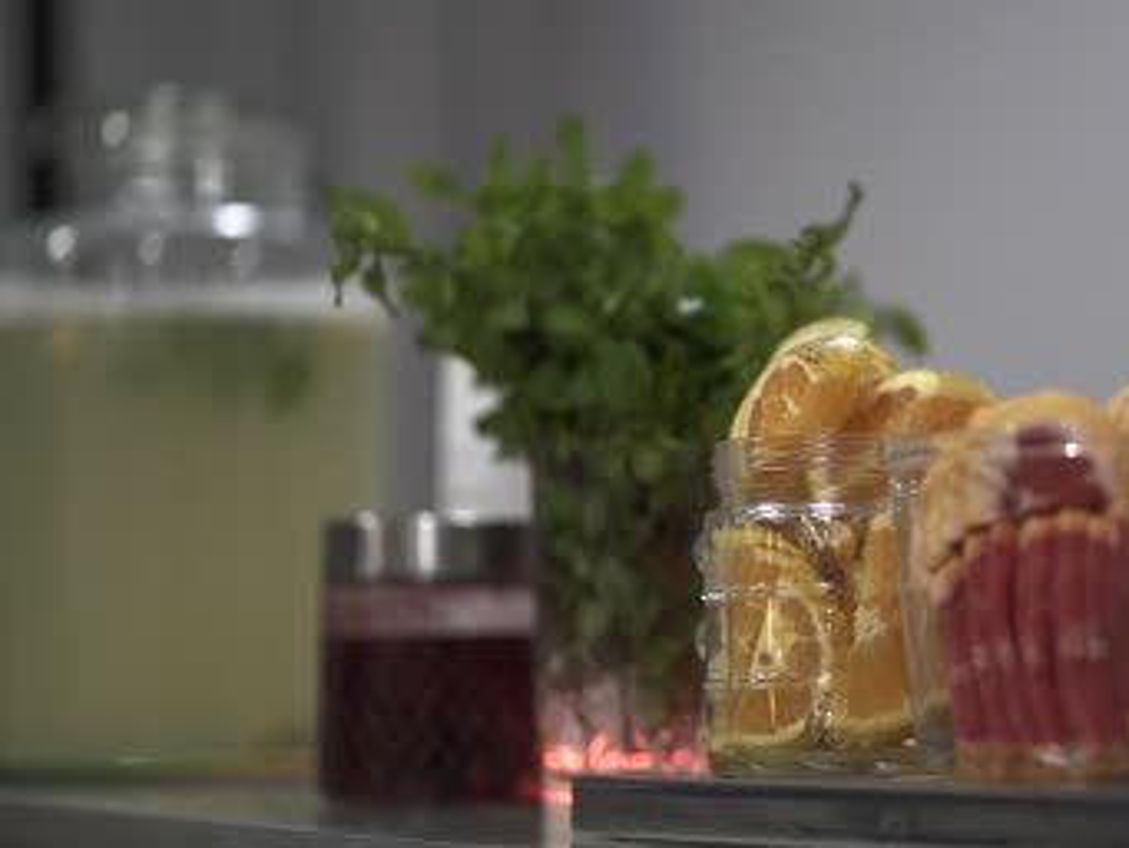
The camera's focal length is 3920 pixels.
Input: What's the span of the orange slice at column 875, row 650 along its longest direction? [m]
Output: about 0.08 m
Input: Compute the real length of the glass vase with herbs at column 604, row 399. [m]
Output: about 0.26 m
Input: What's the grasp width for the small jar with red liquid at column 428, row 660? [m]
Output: about 0.09 m
